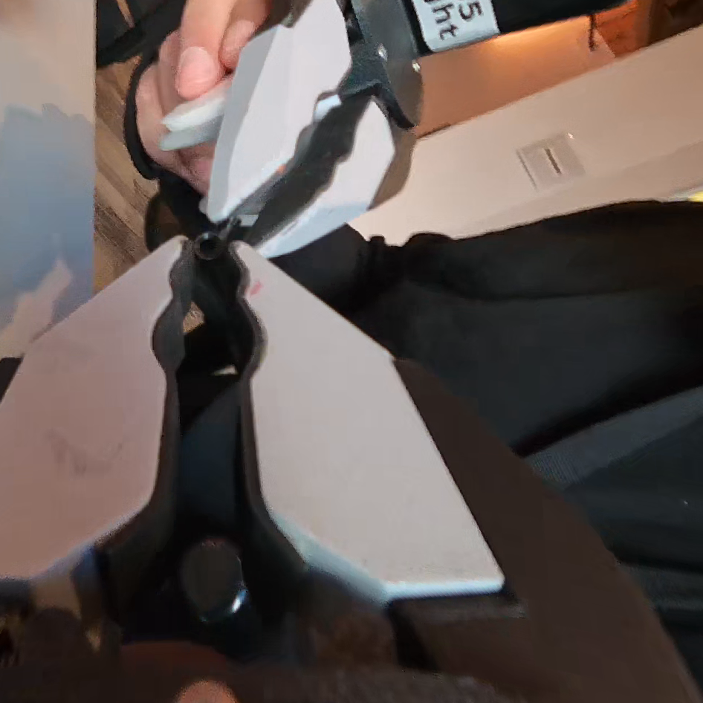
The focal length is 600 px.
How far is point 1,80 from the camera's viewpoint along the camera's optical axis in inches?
8.30

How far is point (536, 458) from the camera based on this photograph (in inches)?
10.68

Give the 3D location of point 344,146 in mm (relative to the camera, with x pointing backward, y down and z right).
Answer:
(-191, -66, -3)

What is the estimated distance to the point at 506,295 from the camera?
13.81 inches

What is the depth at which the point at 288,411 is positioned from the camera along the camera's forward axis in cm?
8.7

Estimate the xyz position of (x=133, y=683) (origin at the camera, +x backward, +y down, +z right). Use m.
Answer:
(-0.052, 0.029, -0.019)

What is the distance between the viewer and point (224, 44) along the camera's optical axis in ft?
0.58

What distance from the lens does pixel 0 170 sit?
7.69 inches

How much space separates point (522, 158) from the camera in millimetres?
3181

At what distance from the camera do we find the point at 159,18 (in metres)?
0.95

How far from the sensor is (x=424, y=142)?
341.5 centimetres

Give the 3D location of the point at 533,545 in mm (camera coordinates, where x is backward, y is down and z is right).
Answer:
(-77, 21, 19)
